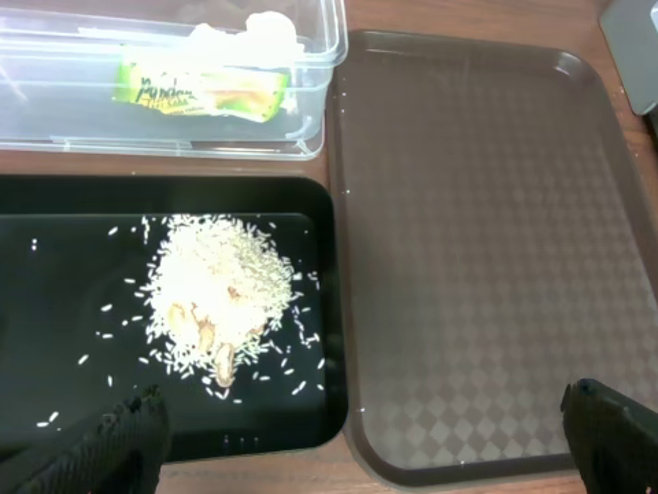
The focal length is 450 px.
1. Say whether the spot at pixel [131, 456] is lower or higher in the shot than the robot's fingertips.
lower
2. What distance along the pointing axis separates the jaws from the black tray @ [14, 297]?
7.2 inches
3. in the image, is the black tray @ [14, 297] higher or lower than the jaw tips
higher
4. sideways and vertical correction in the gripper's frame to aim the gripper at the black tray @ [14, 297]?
left: 9.3 inches, then down: 3.5 inches
